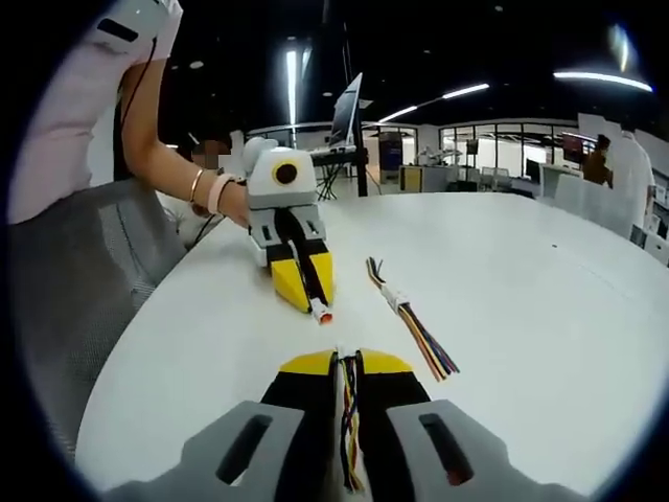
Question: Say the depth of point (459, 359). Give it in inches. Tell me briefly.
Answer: Approximately 4.4 in.

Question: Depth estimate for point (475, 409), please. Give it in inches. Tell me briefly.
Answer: The depth is 3.1 in.

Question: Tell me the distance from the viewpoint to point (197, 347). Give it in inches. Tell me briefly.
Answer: Looks like 5.1 in.

